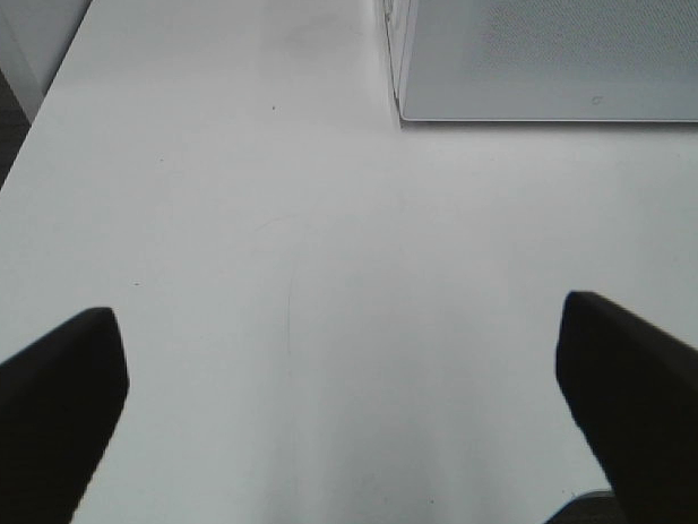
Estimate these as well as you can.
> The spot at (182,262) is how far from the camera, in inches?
17 inches
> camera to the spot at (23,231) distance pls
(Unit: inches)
18 inches
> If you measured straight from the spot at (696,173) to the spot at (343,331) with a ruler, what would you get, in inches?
14 inches
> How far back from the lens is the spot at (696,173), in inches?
20 inches
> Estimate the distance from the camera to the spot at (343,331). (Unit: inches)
16 inches
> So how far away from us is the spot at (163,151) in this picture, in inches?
20 inches
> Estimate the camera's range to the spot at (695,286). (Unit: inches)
17 inches
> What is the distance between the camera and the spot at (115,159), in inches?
20 inches
